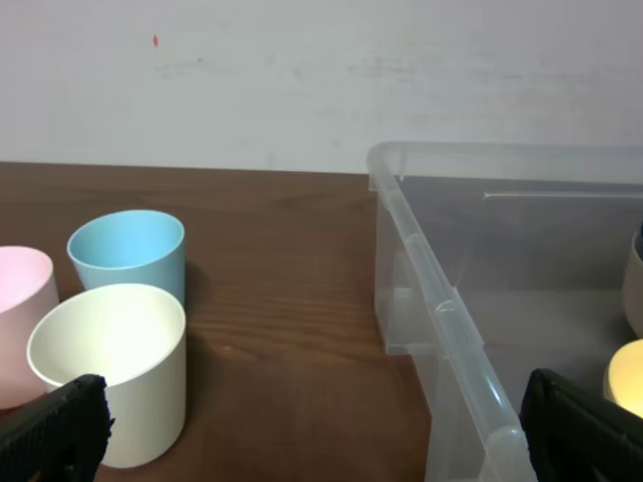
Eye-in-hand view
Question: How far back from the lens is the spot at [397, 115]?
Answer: That's 0.571 metres.

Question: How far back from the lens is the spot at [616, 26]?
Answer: That's 0.513 metres.

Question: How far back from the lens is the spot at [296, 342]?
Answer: That's 0.336 metres.

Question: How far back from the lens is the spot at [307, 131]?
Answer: That's 0.585 metres.

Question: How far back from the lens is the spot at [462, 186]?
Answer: That's 0.343 metres.

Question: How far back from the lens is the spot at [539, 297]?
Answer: That's 0.394 metres.

